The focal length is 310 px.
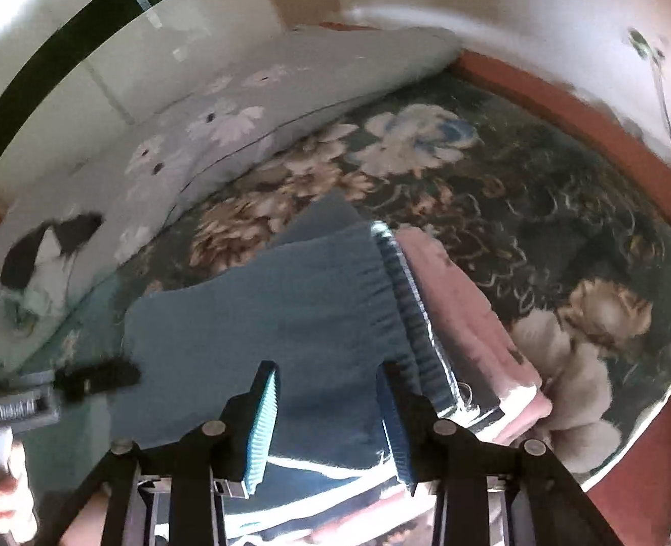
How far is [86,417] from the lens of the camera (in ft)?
1.17

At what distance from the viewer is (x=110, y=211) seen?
615mm

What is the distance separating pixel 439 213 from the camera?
341mm

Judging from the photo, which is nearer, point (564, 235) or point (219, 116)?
point (564, 235)

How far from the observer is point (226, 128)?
0.55 m

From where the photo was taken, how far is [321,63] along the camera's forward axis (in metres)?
0.64

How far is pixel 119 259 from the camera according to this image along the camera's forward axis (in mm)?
530

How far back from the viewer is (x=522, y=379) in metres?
0.17

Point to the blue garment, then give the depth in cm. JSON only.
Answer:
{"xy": [276, 317], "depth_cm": 15.6}

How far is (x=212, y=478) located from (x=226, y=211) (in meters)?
0.48

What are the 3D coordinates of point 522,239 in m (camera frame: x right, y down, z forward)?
(0.198, -0.038, 0.284)

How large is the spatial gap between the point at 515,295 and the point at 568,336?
67 millimetres

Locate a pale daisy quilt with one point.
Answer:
[235, 109]

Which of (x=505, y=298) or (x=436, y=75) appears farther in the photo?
(x=436, y=75)

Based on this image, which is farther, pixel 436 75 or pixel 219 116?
pixel 219 116

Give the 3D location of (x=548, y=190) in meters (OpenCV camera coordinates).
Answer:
(0.259, -0.103, 0.302)

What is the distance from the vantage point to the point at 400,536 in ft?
0.61

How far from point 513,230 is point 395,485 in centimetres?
27.2

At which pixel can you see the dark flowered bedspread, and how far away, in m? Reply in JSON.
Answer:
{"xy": [555, 185], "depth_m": 0.302}

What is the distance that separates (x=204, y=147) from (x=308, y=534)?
62.3cm
